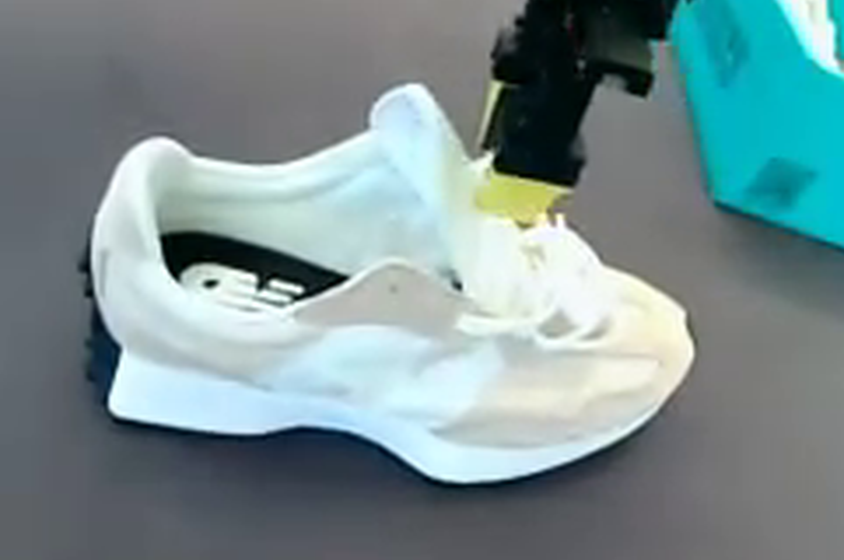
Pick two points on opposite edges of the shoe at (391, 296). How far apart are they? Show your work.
Real size ≈ 14.5 cm
Opposite edges: (365, 437), (430, 97)
Size in pixels = √((430 − 365)² + (437 − 97)²) = 346 px
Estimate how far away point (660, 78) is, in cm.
59.6
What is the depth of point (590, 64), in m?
0.16
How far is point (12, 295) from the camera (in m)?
0.34
